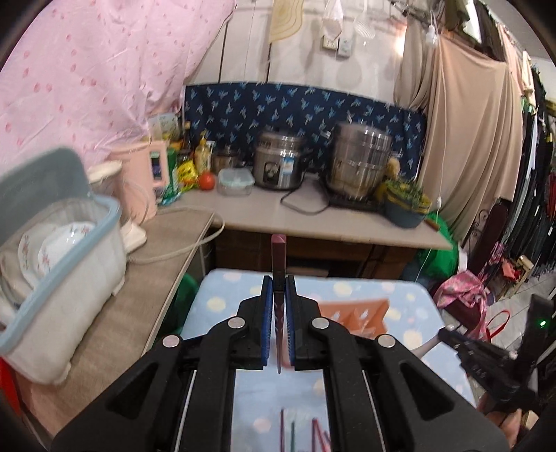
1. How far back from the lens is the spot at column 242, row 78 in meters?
Approx. 1.017 meters.
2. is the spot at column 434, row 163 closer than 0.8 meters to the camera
Nope.
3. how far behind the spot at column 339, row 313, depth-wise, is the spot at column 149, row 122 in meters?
Approx. 0.468 meters.
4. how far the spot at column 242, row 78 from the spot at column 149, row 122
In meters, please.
Approx. 0.585 meters.
